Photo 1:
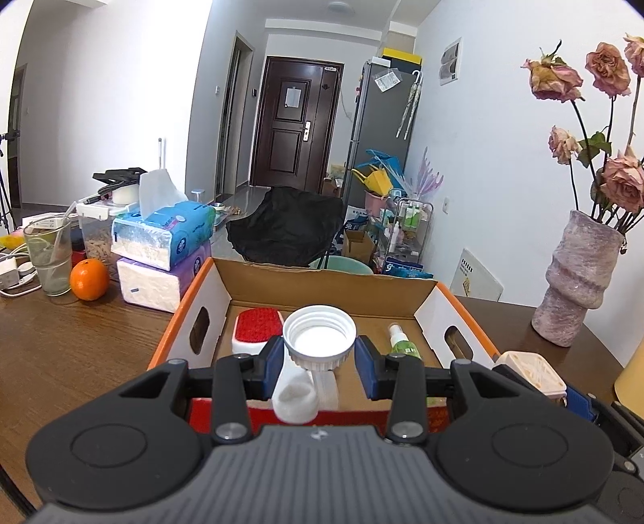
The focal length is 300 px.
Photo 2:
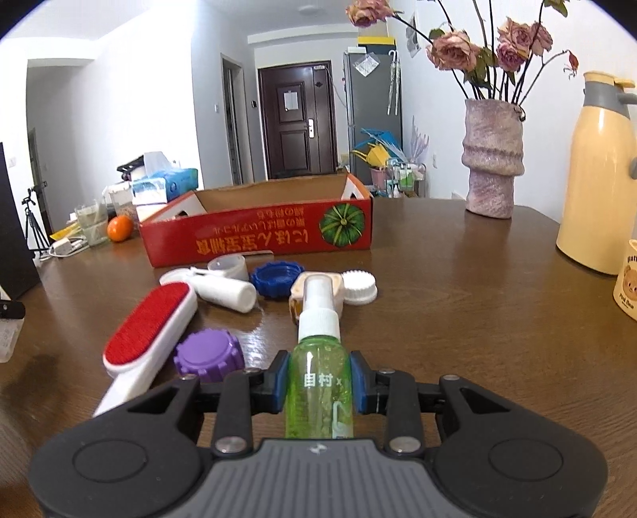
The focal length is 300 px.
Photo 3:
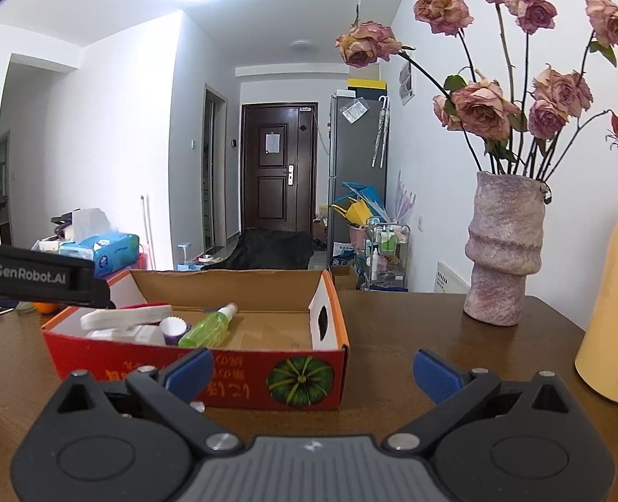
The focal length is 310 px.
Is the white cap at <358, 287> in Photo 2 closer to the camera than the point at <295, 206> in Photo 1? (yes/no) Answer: Yes
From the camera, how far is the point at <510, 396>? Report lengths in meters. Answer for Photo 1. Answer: 0.07 m
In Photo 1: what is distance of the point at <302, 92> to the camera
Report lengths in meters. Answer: 3.91 m
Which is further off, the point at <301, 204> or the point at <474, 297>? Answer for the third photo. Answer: The point at <301, 204>
